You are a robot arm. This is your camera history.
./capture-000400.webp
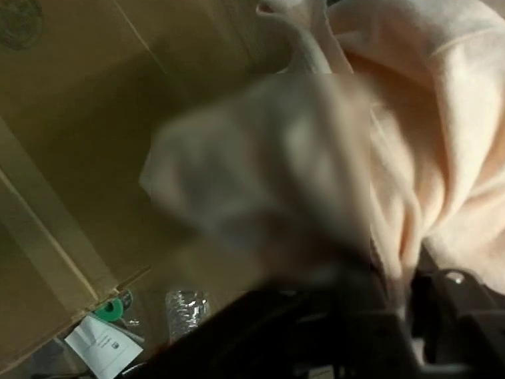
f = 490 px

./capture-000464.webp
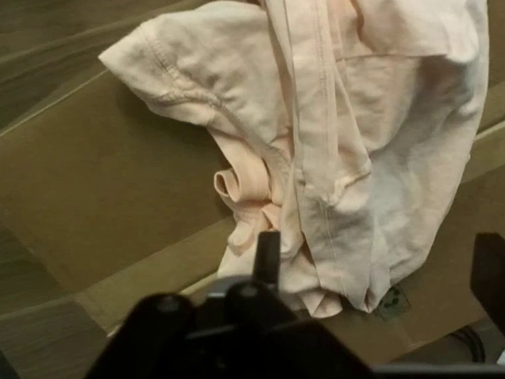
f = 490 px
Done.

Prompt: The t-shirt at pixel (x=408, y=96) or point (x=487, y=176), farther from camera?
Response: point (x=487, y=176)

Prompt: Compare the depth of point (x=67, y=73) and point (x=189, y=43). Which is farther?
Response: point (x=67, y=73)

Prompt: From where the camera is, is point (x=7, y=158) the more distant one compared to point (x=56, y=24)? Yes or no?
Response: No.

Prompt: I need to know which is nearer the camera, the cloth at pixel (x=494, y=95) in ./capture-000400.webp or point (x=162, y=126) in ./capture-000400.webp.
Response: cloth at pixel (x=494, y=95) in ./capture-000400.webp

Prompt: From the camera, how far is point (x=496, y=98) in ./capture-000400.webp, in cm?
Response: 14.3

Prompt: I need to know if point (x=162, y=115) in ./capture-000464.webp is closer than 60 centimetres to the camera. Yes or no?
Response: Yes.

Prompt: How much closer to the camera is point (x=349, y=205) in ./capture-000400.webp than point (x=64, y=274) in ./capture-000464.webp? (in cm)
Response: 27.3

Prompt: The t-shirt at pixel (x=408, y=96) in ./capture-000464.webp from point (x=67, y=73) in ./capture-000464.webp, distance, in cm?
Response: 45.3

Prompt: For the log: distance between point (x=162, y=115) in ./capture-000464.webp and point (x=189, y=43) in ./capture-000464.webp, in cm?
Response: 5.7

